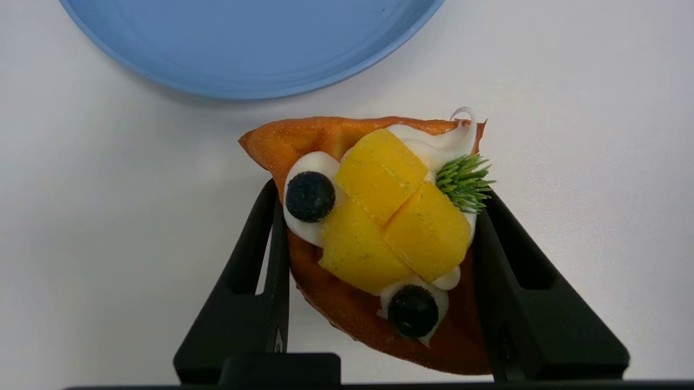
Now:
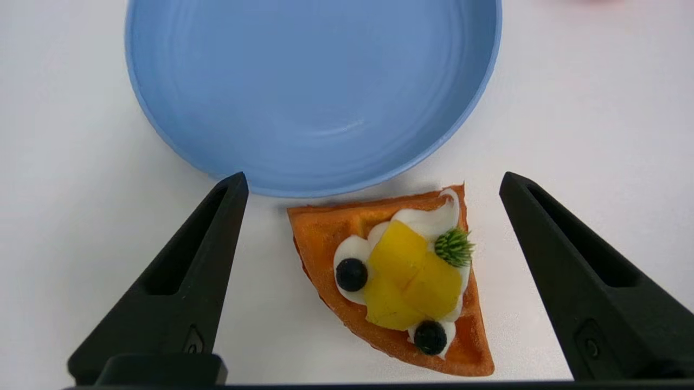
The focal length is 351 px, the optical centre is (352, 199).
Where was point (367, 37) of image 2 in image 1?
out of view
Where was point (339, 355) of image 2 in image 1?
hidden
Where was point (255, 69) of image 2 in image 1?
out of view
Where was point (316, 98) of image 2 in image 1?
out of view
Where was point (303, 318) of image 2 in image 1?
hidden
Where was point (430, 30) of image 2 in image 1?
out of view
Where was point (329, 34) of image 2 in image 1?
out of view
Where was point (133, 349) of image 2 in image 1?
on the gripper
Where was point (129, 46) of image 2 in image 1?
out of view
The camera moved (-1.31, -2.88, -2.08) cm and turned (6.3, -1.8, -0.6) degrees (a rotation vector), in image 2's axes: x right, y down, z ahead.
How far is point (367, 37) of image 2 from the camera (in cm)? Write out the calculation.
Match in image 1: out of view, so can't triangulate
Estimated depth ≈ 20.7 cm
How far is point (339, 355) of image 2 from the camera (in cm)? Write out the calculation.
Match in image 1: hidden, so can't triangulate
Estimated depth ≈ 18.0 cm
